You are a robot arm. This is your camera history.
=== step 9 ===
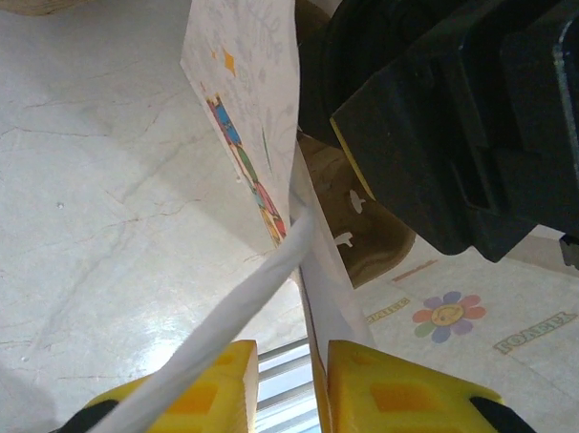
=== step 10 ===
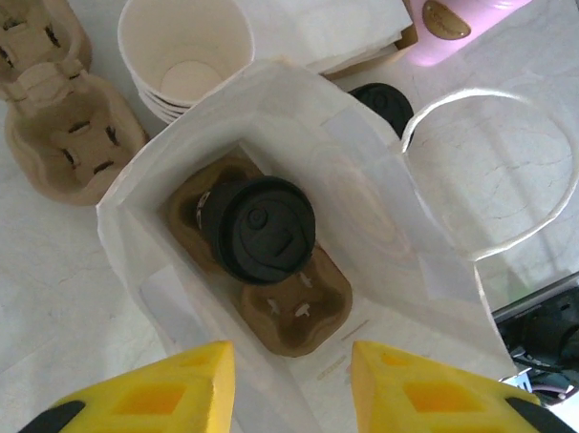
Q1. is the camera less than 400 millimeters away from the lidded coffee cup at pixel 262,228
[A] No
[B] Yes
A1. [B] Yes

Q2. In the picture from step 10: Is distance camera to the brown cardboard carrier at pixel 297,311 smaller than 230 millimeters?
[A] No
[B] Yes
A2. [A] No

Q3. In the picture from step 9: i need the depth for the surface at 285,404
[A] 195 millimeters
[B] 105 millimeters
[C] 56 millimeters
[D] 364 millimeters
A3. [D] 364 millimeters

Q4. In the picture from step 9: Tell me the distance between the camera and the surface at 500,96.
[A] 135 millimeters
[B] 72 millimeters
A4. [B] 72 millimeters

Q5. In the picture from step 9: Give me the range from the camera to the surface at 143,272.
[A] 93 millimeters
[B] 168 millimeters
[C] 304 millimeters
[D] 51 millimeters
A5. [C] 304 millimeters

